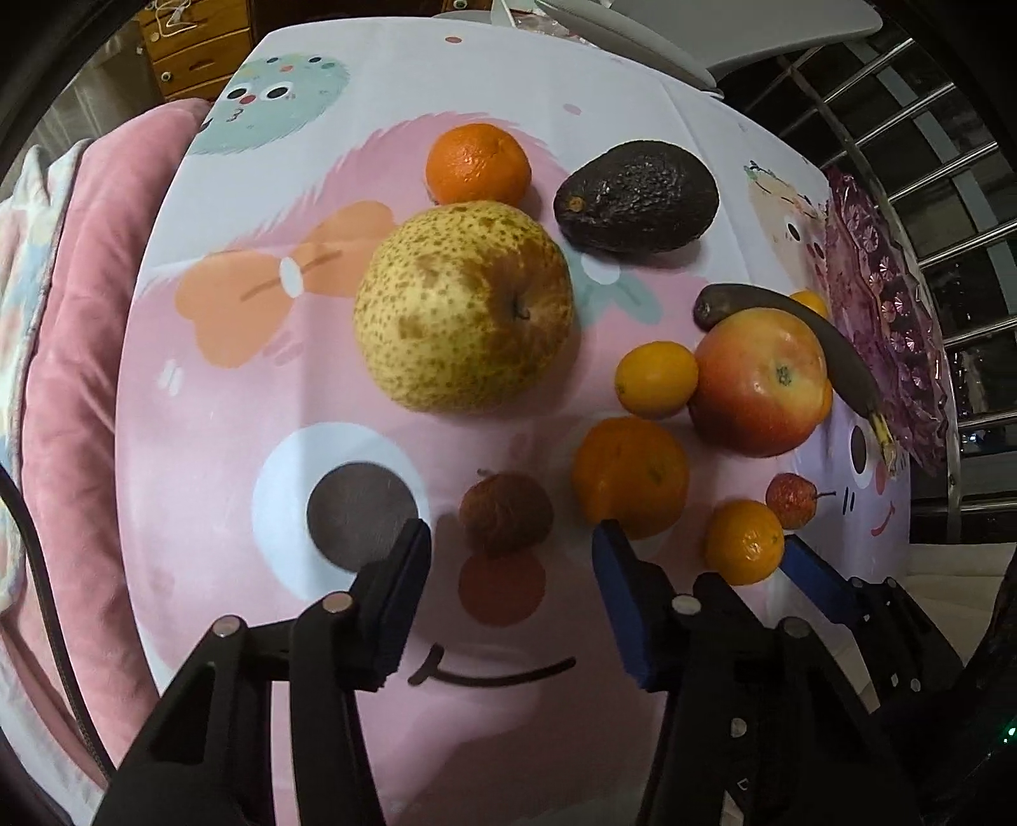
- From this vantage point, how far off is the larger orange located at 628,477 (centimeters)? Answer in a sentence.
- Relative to the camera, the larger orange located at 628,477 sits at a depth of 12.4 centimeters.
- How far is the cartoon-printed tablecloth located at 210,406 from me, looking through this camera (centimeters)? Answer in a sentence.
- The cartoon-printed tablecloth located at 210,406 sits 11.9 centimeters from the camera.
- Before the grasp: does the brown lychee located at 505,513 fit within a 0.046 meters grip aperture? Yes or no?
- yes
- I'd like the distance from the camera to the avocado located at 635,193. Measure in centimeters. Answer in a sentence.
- Measured from the camera, the avocado located at 635,193 is 13.1 centimeters away.
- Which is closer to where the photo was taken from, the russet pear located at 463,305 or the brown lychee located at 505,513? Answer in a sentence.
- Looking at the russet pear located at 463,305 and the brown lychee located at 505,513, the camera sits closer to the russet pear.
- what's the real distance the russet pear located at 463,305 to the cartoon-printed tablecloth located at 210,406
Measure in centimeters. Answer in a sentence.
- Taking depth into account, the russet pear located at 463,305 and the cartoon-printed tablecloth located at 210,406 are 10.9 centimeters apart.
